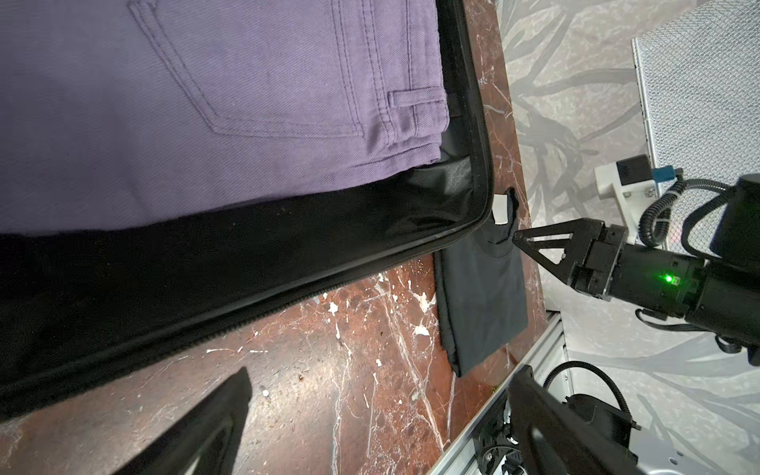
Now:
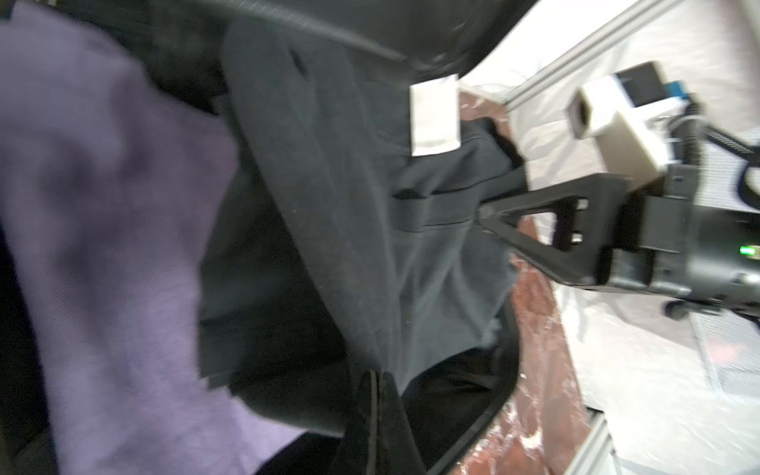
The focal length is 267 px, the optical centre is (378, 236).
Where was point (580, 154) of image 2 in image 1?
[568, 47]
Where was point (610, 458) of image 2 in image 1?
[561, 350]
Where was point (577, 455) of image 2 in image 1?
[535, 344]
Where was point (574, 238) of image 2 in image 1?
moved
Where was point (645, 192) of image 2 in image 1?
moved
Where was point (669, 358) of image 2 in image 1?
hidden
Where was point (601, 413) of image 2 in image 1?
[558, 313]
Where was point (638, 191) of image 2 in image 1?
moved
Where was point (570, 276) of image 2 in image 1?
moved
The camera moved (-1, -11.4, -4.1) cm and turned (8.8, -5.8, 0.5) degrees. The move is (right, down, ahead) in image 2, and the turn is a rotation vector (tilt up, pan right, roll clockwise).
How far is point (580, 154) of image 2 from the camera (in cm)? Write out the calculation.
In image 1: (568, 47)
Lens distortion: small, but non-square pixels can throw off triangulation
Estimated depth ~ 60.5 cm
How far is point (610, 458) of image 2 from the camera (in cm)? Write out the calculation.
In image 1: (561, 350)
Lens distortion: small, but non-square pixels can throw off triangulation
Estimated depth ~ 58.6 cm
